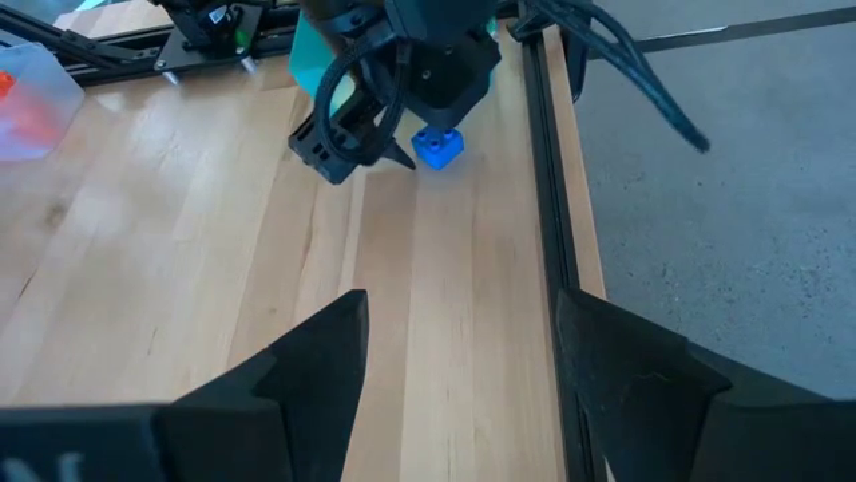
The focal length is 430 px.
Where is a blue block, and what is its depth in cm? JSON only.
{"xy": [438, 145], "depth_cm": 36.4}
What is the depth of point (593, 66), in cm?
143.8
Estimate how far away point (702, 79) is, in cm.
132.0
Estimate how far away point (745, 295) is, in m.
0.996
